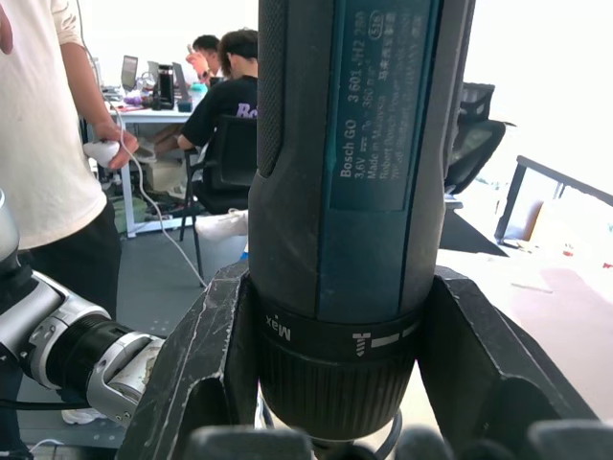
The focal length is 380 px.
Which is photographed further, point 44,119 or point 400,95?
point 44,119

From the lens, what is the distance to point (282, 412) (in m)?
0.086

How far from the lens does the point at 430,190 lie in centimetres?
6.4

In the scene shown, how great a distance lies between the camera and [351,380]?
0.074 meters

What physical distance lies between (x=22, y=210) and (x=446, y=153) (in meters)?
0.778

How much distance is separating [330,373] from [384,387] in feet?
0.045

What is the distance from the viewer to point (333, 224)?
0.062 metres

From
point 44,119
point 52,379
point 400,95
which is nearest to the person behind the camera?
point 400,95

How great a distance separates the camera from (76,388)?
0.865 ft

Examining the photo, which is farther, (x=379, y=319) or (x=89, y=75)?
(x=89, y=75)

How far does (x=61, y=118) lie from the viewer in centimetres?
68.7

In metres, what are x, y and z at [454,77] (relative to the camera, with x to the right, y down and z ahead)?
(0.024, -0.024, 0.061)

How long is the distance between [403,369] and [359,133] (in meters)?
0.051

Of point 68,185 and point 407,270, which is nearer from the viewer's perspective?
point 407,270

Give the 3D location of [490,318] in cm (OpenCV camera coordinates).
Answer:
(3.2, 1.6, 6.5)

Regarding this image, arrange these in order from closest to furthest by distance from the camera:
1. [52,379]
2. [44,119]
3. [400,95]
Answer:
1. [400,95]
2. [52,379]
3. [44,119]

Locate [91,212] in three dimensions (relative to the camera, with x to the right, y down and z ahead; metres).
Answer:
(-0.439, -0.030, 0.758)

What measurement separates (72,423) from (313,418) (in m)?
1.251

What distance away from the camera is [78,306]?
0.290m

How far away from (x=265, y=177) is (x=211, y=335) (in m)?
0.029

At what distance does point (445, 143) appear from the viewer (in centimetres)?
6.4

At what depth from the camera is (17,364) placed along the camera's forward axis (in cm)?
27.0

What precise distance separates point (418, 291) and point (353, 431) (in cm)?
3.5
